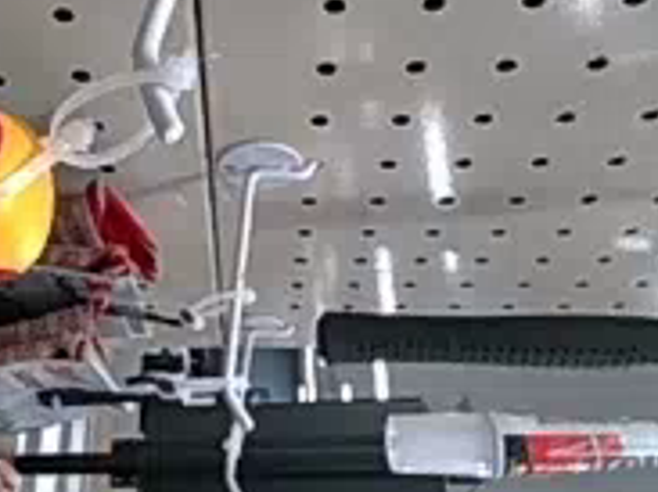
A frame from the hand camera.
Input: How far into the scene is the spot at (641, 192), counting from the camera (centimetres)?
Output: It's about 34.9 centimetres away.
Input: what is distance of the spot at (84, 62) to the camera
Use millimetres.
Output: Estimated at 239 millimetres.
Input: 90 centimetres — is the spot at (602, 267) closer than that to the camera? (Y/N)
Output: Y
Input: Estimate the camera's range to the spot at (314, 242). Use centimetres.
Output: Maybe 37.1 centimetres.
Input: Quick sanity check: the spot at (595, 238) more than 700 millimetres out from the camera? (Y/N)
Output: N
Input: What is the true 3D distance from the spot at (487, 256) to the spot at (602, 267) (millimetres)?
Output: Around 62 millimetres.
